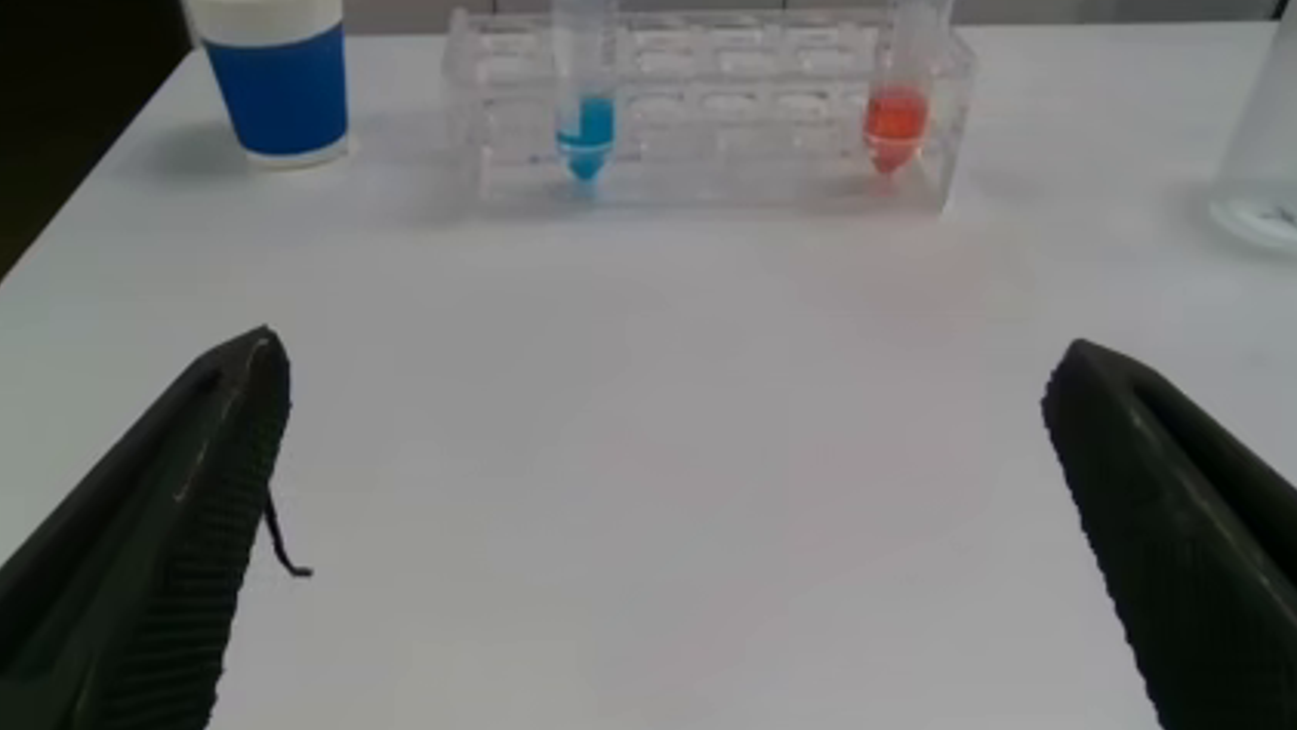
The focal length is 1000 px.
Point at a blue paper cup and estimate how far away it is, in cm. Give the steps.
Location: (288, 118)
Endpoints: (209, 60), (341, 57)
Span in the image = sqrt((341 - 209)**2 + (60 - 57)**2) = 132 px
True span ~ 6.4 cm
Distance = focal length * true span / span in the image = 1000 * 6.4 / 132 = 48.5 cm
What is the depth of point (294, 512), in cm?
33.7
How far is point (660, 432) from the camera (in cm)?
36.3
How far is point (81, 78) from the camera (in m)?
2.60
